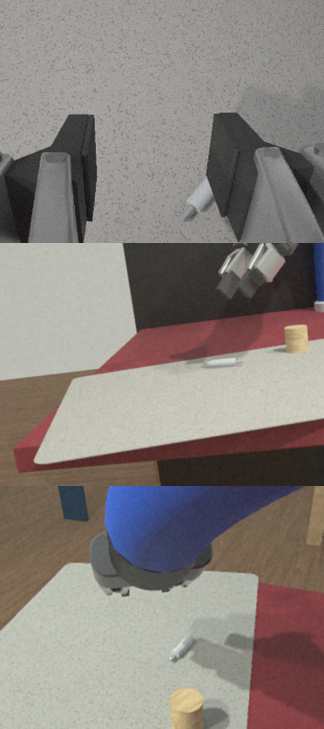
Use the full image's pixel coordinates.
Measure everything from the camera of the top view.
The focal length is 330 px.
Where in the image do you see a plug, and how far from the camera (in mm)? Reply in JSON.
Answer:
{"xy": [197, 200], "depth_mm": 193}

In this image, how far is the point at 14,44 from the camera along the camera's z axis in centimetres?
23.2

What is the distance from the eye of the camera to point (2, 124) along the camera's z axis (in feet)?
0.689

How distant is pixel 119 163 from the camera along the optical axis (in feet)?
0.685

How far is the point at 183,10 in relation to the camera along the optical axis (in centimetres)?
25.4

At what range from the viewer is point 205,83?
23.3 cm

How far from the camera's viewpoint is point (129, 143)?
0.214 metres
